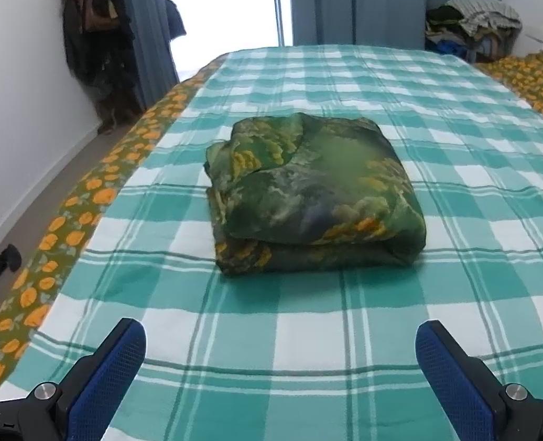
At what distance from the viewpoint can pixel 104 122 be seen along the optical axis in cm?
236.1

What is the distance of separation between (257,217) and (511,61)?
1.77 m

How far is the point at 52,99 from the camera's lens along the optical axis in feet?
5.81

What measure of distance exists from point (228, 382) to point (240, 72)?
1.20 m

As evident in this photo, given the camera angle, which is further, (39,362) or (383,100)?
(383,100)

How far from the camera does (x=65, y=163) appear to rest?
1986 millimetres

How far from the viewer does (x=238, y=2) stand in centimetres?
242.5

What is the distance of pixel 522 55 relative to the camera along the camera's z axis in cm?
160.8

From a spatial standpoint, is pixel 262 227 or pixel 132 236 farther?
pixel 132 236

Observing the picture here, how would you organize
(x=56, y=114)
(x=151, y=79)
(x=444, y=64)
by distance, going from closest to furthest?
(x=444, y=64), (x=56, y=114), (x=151, y=79)

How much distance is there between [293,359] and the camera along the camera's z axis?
333mm

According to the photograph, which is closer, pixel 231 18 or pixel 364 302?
pixel 364 302

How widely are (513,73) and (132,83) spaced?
8.313ft

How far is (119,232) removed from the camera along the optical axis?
0.52m

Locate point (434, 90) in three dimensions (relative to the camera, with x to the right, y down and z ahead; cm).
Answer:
(57.8, -46.8, 98.9)

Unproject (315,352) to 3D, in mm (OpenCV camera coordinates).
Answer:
(49, 146, 337)

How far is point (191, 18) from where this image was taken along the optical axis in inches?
103.02

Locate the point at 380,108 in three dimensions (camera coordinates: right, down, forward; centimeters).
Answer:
(30.8, -32.1, 84.7)

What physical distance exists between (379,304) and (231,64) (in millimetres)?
1302

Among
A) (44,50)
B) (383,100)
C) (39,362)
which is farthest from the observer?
(44,50)

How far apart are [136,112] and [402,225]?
2.54 m

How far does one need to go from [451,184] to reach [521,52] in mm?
2174

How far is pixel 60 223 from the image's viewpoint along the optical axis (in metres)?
0.54
